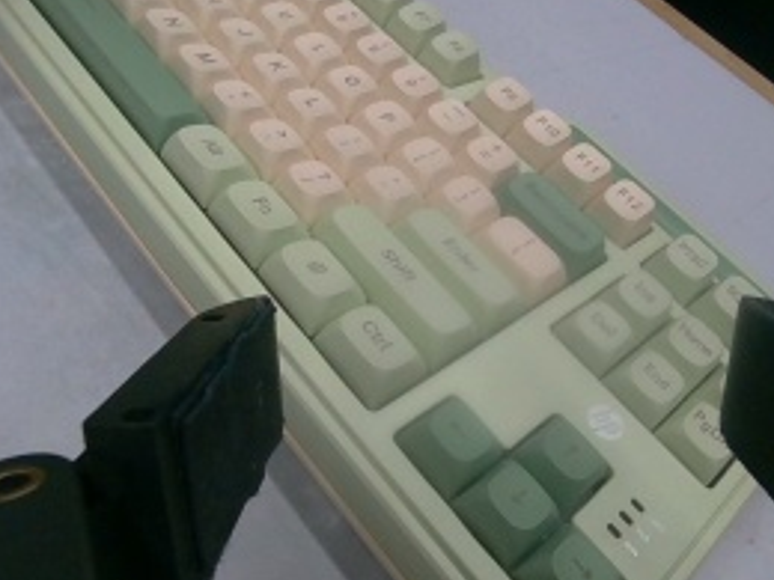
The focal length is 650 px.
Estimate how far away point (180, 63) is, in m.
0.19
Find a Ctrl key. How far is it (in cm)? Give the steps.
Position in the image: (370, 355)
Edges: (343, 317), (399, 390)
Size in pixels = sqrt((399 - 343)**2 + (390 - 317)**2) = 92 px
Physical size ~ 2.1 cm
Distance from the camera = focal length * physical size / size in pixels = 650 * 2.1 / 92 = 14.8 cm
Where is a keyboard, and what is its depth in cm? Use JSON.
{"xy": [334, 171], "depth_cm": 18.6}
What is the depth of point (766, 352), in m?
0.09
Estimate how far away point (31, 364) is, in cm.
14.8
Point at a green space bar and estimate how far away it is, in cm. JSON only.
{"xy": [153, 99], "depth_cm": 17.5}
